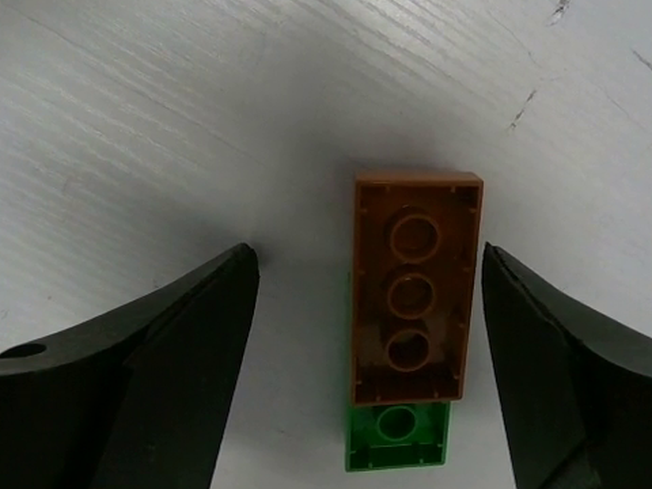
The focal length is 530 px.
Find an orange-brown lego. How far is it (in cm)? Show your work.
Location: (414, 219)
Endpoints: (354, 287), (472, 291)
Size in pixels = sqrt((472 - 354)^2 + (291 - 287)^2) = 118 px
Real size ≈ 3.0 cm
Depth = focal length * real size / size in pixels = 530 * 3.0 / 118 = 13.5 cm
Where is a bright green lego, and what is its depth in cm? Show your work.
Location: (397, 435)
Endpoints: (346, 439), (447, 433)
Size in pixels = sqrt((447 - 346)^2 + (439 - 433)^2) = 101 px
Real size ≈ 3.1 cm
Depth = focal length * real size / size in pixels = 530 * 3.1 / 101 = 16.3 cm
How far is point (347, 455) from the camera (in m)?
0.162
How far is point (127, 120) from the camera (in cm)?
13.5
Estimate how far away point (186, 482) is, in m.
0.099
